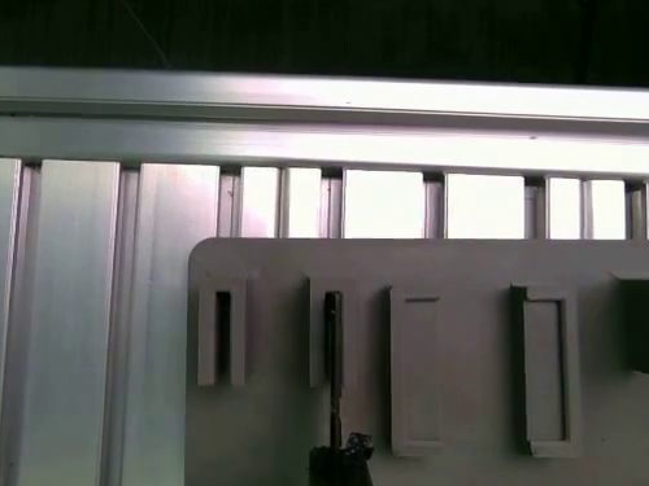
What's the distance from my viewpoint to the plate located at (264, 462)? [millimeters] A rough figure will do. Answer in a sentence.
The distance from the camera to the plate located at (264, 462) comes out to 186 mm.
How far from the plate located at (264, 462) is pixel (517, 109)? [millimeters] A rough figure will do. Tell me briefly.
Straight-line distance, pixel (517, 109) to the plate located at (264, 462): 165 mm.
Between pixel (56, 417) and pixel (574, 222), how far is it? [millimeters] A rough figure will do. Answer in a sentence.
Measured in 3D, the distance from pixel (574, 222) to pixel (56, 417) is 211 mm.
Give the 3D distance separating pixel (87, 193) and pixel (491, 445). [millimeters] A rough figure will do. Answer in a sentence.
Pixel (491, 445) lies at a distance from pixel (87, 193) of about 177 mm.
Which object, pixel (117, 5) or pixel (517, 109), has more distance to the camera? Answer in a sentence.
When pixel (117, 5) and pixel (517, 109) are compared by camera distance, the farther is pixel (117, 5).
